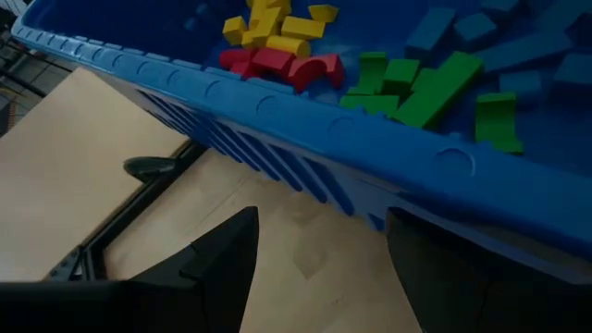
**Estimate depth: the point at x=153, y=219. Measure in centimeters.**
About 43.0 centimeters.

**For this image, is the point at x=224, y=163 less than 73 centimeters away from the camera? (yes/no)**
yes

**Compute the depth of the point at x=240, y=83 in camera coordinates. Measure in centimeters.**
Somewhere near 12.7 centimeters.

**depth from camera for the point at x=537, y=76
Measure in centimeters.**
Around 26.1 centimeters.

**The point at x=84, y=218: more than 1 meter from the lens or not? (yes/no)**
no

